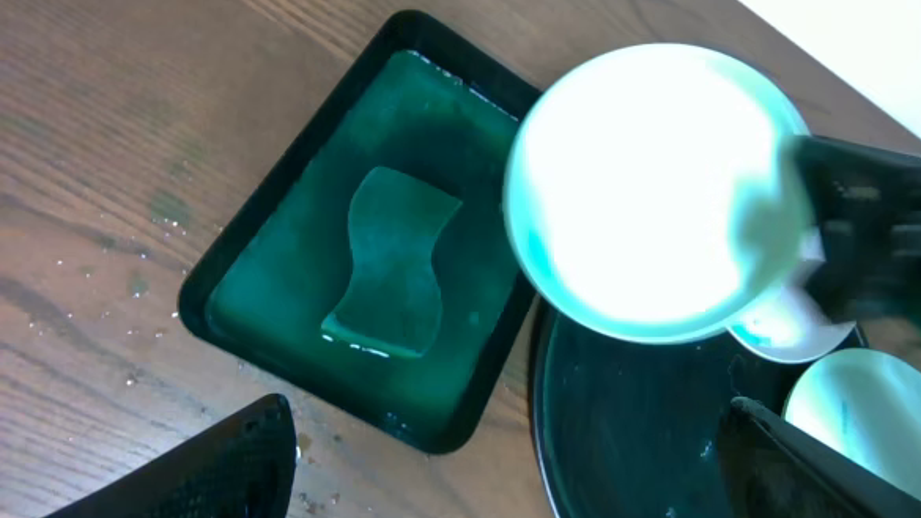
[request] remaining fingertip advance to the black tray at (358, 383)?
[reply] That'd be 0.19 metres.
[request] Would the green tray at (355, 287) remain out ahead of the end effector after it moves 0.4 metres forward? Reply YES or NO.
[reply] NO
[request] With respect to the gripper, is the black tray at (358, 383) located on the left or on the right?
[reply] Easy: left.
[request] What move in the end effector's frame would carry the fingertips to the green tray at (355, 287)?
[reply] Shift 0.10 metres to the left, 0.10 metres down and 0.22 metres forward.
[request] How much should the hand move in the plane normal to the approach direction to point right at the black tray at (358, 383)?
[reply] The alignment correction needed for the black tray at (358, 383) in the gripper's own frame is 0.10 metres to the left and 0.15 metres down.
